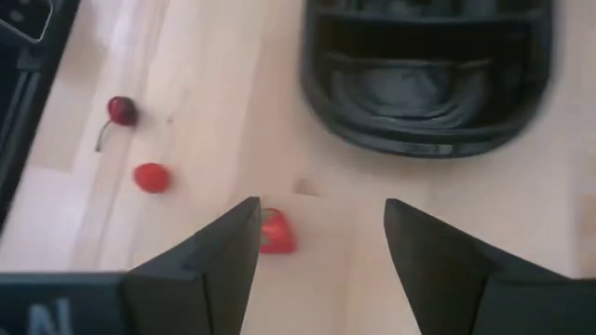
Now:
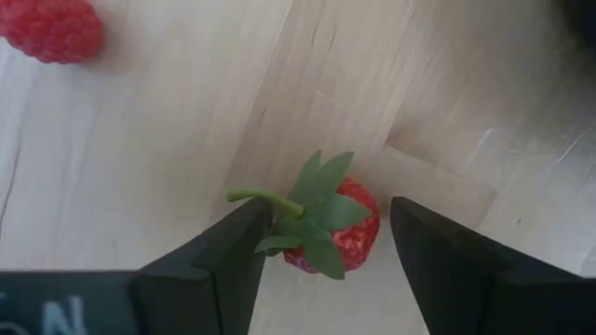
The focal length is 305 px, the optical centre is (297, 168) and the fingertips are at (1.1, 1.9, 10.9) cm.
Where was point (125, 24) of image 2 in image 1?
[181, 173]
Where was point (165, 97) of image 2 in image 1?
[199, 197]
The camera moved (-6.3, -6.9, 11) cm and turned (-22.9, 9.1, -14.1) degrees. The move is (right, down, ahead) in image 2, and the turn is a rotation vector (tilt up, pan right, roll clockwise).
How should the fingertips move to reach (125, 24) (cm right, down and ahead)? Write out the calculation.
Same point in image 1: (181, 173)
Lens distortion: small
Without the rotation = (181, 173) rotated by (22.9, -9.1, 14.1) degrees = (125, -1)
Disparity in y = -1 − 24 = -25 px
Pixels from centre = -1 − 168 = -169 px
Depth = (focal length × move down − pixels from centre × move ahead) / disparity = (305 × (-6.9) − (-169) × 11) / (-25) = (-2104.5 − (-1859)) / (-25) = -245.5 / (-25) = 9.8 cm
Right of the camera = (x − centre x) × depth / focal length = (125 − 297) × 9.8 / 305 = -5.5 cm
Down from the camera = (y − centre y) × depth / focal length = (24 − 168) × 9.8 / 305 = -4.6 cm
Offset = (right, down, depth) − fingertips = (-5.5, -4.6, 9.8) − (1.1, 1.9, 10.9) = (-6.6, -6.5, -1.1) cm
Between the fingers? no
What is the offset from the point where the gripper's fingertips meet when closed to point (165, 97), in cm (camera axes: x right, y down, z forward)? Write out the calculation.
Same point in image 1: (199, 197)
Lens distortion: small
Without the rotation = (199, 197) rotated by (22.9, -9.1, 14.1) degrees = (145, 35)
Disparity in y = 35 − 97 = -62 px
Pixels from centre = 35 − 168 = -133 px
Depth = (focal length × move down − pixels from centre × move ahead) / disparity = (305 × (-6.9) − (-133) × 11) / (-62) = (-2104.5 − (-1463)) / (-62) = -641.5 / (-62) = 10.3 cm
Right of the camera = (x − centre x) × depth / focal length = (165 − 297) × 10.3 / 305 = -4.5 cm
Down from the camera = (y − centre y) × depth / focal length = (97 − 168) × 10.3 / 305 = -2.4 cm
Offset = (right, down, depth) − fingertips = (-4.5, -2.4, 10.3) − (1.1, 1.9, 10.9) = (-5.6, -4.3, -0.6) cm
Between the fingers? no
